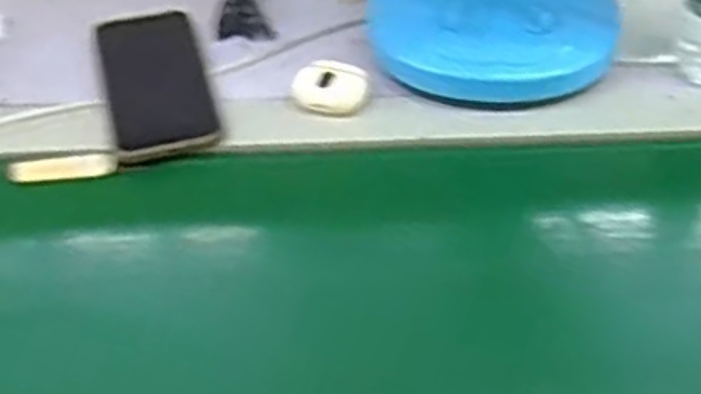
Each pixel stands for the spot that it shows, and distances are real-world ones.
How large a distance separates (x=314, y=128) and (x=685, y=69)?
0.989 feet

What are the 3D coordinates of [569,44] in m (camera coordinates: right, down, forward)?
(0.163, -0.114, 0.693)

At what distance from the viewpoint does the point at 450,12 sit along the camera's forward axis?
72.7 centimetres

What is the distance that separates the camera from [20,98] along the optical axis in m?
0.782

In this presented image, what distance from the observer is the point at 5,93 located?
2.556 ft

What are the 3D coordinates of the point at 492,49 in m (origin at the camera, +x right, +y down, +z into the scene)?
(0.106, -0.110, 0.700)

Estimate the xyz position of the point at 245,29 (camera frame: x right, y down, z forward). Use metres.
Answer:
(-0.084, -0.139, 0.816)

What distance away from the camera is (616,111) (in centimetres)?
68.9

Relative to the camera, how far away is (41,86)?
79.2 cm

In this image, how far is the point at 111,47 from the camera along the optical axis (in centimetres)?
79.9

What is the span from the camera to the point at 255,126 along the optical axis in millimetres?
718

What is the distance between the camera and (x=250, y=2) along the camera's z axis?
825 millimetres

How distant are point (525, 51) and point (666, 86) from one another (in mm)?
123

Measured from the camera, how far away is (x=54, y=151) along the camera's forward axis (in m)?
0.734
